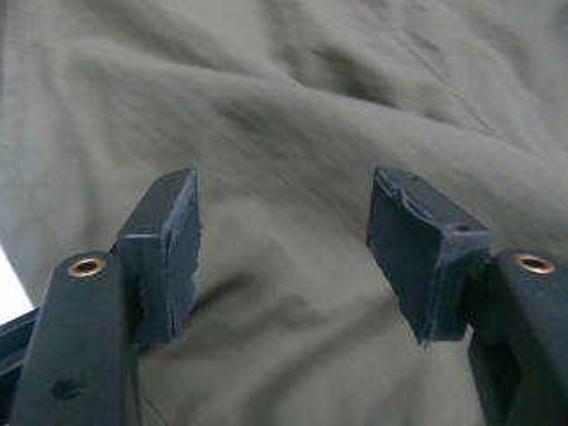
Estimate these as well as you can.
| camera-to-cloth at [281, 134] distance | 19 centimetres |
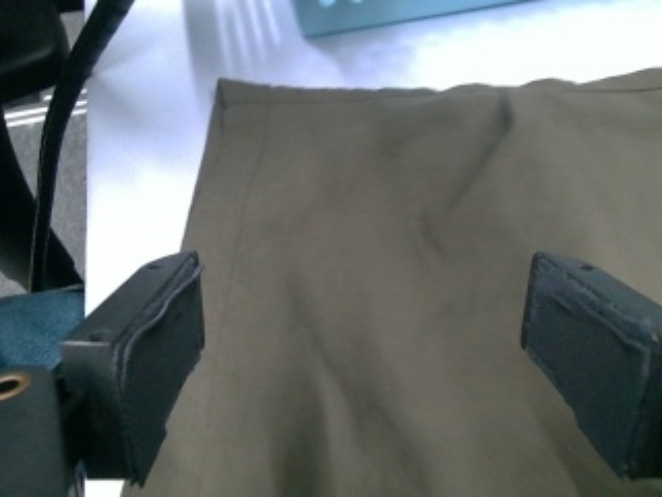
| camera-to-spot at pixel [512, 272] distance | 17 centimetres |
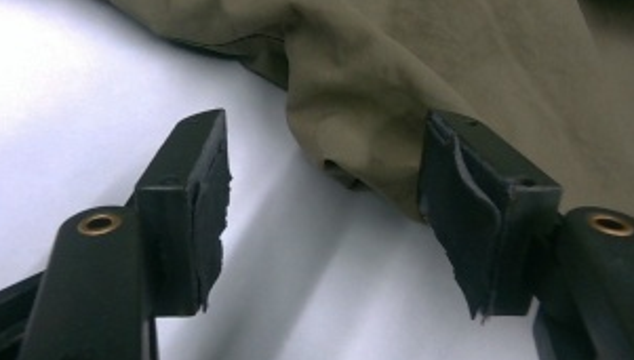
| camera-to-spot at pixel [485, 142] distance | 9 centimetres |
